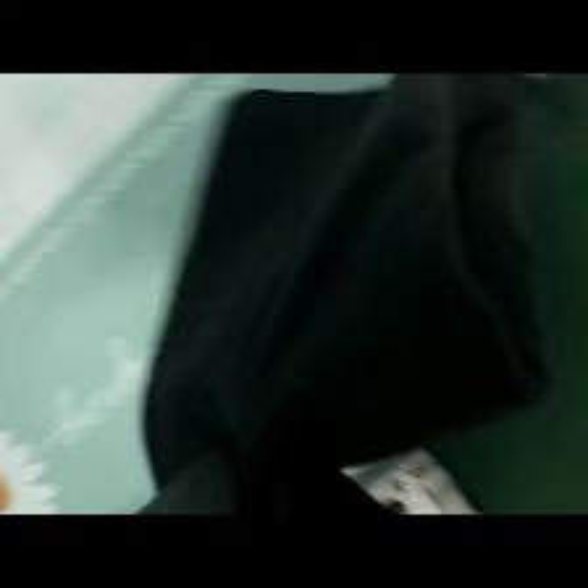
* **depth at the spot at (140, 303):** 480 millimetres
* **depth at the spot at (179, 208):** 456 millimetres
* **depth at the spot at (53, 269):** 492 millimetres
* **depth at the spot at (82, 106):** 458 millimetres
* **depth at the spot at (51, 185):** 477 millimetres
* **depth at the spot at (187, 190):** 451 millimetres
